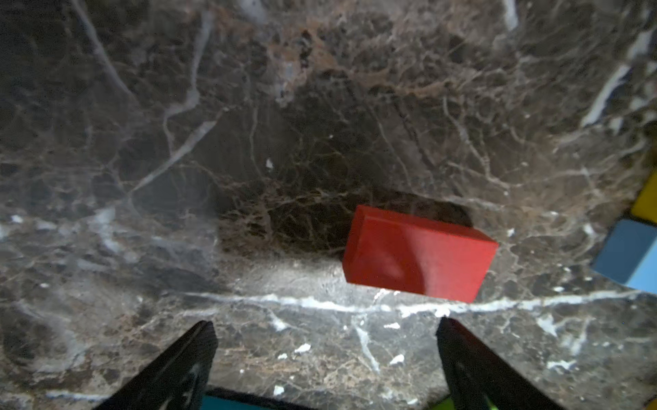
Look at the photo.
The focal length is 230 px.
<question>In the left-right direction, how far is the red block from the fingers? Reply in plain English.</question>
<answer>Just about 0.034 m right.</answer>
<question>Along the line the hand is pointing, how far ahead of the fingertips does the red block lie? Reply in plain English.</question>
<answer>0.012 m in the pointing direction.</answer>
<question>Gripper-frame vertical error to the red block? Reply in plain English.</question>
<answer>Looks like 0.028 m up.</answer>
